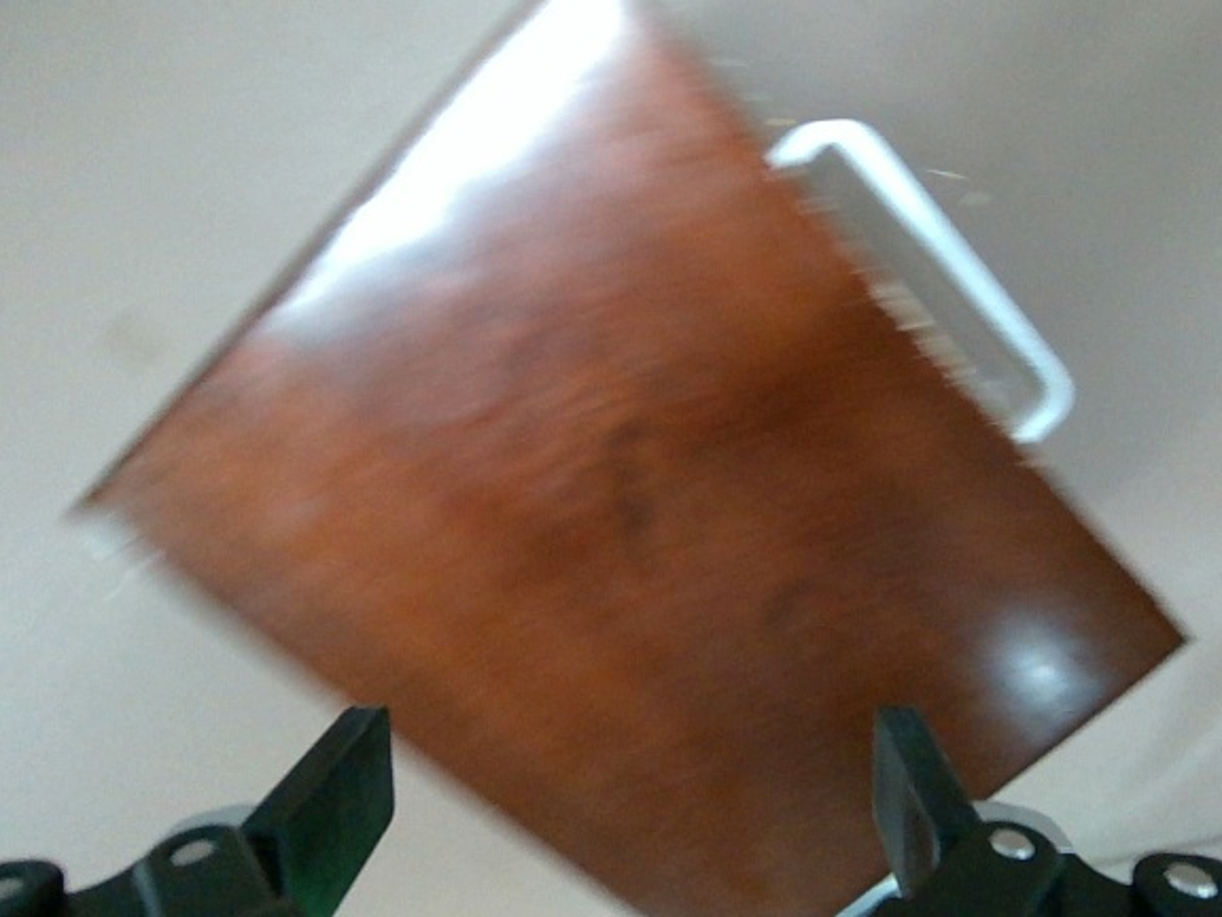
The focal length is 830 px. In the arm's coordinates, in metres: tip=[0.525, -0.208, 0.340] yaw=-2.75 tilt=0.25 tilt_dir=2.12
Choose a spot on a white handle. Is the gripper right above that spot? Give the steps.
White handle: pixel (864, 151)
Spot straight below the gripper: (639, 469)
Error right in the image ≈ 0.097 m
Error up in the image ≈ 0.103 m
Image right, in the arm's axes = (cos(yaw), sin(yaw)) = (cos(-2.75), sin(-2.75)) = (-0.924, -0.382)
Image up, in the arm's axes = (-sin(yaw), cos(yaw)) = (0.382, -0.924)
Move = error right × image right + error up × image up = 0.097 × (-0.924, -0.382) + 0.103 × (0.382, -0.924) = (-0.050, -0.132) m
Target = tip + move = (0.525, -0.208) + (-0.050, -0.132) = (0.475, -0.340) m
Length of the move = √((-0.050)² + (-0.132)²) = 0.141 m
Lined up (within 0.02 m)? 0.141 ≥ 0.02, so no
